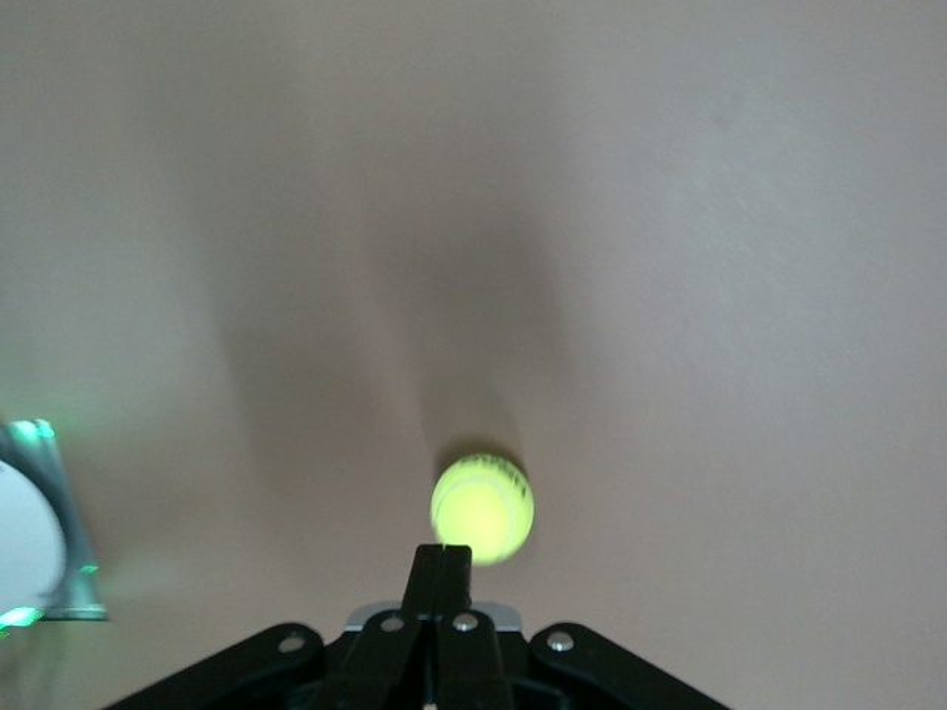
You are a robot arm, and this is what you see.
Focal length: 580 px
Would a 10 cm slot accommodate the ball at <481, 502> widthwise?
yes

